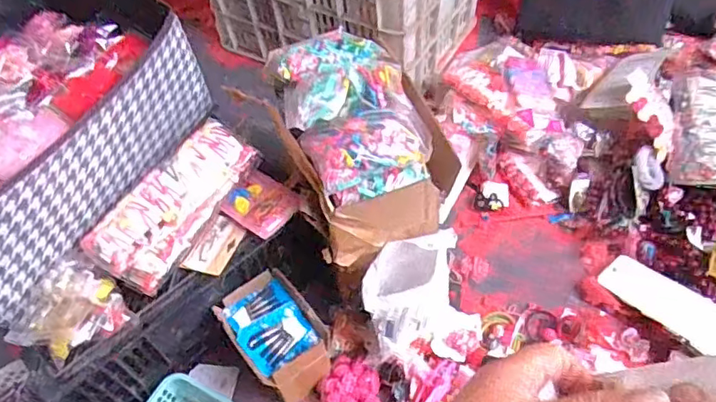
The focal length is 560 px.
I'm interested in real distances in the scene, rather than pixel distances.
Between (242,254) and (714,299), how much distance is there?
2.213 ft

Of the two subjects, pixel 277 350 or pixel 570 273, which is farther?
pixel 570 273

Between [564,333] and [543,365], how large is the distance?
53.9 cm

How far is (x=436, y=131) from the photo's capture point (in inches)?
27.16

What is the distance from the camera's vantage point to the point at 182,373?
0.781 m

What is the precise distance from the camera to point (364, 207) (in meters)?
0.680

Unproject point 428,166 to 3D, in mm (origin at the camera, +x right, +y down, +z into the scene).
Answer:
(89, -43, 702)

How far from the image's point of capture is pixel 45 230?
63.4 cm

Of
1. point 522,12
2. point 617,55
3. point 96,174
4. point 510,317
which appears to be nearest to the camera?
point 96,174

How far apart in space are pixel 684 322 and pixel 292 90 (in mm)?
613

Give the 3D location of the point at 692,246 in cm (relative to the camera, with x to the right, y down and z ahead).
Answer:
(50.9, 7.0, 85.4)

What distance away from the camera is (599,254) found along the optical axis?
879mm

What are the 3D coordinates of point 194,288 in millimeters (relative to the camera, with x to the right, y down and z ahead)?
(-205, 110, 702)

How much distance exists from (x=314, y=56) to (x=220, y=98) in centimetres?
40.2

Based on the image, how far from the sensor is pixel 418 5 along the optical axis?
0.953 metres

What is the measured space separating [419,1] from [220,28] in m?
0.468

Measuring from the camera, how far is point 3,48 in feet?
2.483

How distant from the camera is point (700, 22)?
3.762 feet

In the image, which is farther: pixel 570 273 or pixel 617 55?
pixel 617 55

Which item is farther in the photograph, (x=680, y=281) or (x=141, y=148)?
(x=680, y=281)

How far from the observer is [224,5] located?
45.04 inches

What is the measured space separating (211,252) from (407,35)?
51.9cm

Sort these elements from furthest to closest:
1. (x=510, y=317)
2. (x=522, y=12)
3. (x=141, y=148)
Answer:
(x=522, y=12), (x=510, y=317), (x=141, y=148)
